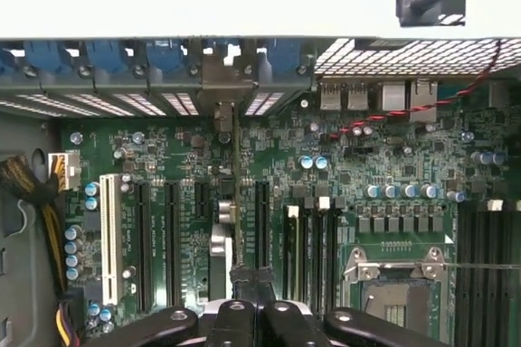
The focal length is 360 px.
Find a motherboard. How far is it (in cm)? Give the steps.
Location: (349, 208)
Endpoints: (66, 212), (498, 221)
Size in the image = sqrt((498 - 66)**2 + (221 - 212)**2) = 432 px
Actual size ~ 30.3 cm
Depth = focal length * actual size / size in the image = 360 * 30.3 / 432 = 25.2 cm
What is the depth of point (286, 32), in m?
0.09
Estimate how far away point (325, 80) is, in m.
0.22
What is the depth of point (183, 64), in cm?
12.9
